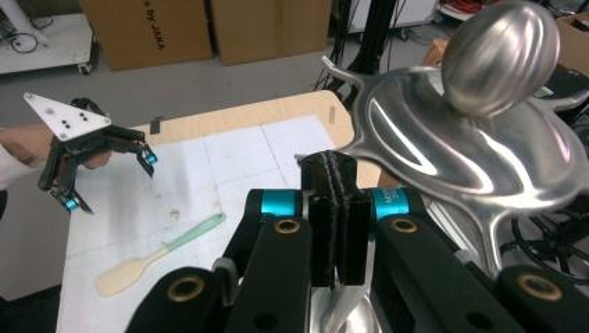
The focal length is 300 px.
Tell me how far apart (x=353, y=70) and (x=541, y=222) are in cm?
99.8

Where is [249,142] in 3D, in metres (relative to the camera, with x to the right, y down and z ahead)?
(-0.096, -0.050, 0.641)

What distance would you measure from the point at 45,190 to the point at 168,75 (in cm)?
161.4

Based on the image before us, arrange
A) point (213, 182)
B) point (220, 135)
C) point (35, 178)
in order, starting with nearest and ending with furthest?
point (213, 182)
point (220, 135)
point (35, 178)

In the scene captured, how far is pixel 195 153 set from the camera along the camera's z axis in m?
0.614

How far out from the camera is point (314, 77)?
1.900m

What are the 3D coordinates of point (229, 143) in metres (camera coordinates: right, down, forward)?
(-0.136, -0.047, 0.634)

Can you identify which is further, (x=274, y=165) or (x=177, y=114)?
(x=177, y=114)

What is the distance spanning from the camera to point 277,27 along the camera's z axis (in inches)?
73.25

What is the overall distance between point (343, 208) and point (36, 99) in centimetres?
44.8

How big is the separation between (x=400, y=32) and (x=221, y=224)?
225.6 centimetres

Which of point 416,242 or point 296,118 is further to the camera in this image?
point 296,118

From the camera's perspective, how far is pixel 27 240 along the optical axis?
1.122 meters

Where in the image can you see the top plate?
(445, 146)

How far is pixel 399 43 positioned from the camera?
7.156ft

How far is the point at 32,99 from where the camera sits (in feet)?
1.202

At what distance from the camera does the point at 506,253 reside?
116.8cm

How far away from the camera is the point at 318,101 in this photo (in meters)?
0.761

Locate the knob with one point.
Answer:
[499, 56]
